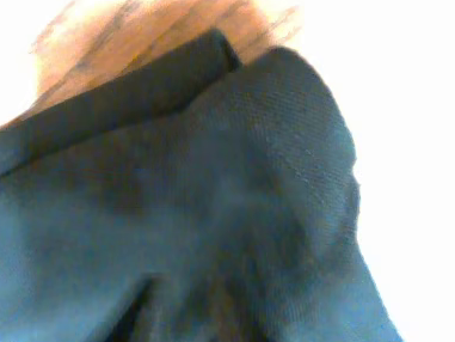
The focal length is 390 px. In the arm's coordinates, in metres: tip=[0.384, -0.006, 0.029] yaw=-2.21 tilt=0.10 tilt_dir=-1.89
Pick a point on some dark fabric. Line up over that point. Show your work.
Dark fabric: at (172, 183)
Where the gripper would land: (177, 228)
Offset right in the picture ≈ -0.001 m
Offset up in the picture ≈ 0.015 m
Picture right, in the arm's axes = (cos(yaw), sin(yaw)) = (cos(-2.21), sin(-2.21)) = (-0.597, -0.803)
Picture up, in the arm's axes = (-sin(yaw), cos(yaw)) = (0.803, -0.597)
Move = offset right × picture right + offset up × picture up = -0.001 × (-0.597, -0.803) + 0.015 × (0.803, -0.597) = (0.013, -0.008) m
New position = tip + move = (0.384, -0.006) + (0.013, -0.008) = (0.397, -0.014) m
Distance to move = √(0.013² + (-0.008)²) = 0.015 m
Lined up to begin with (within 0.02 m)? 0.015 < 0.02, so yes
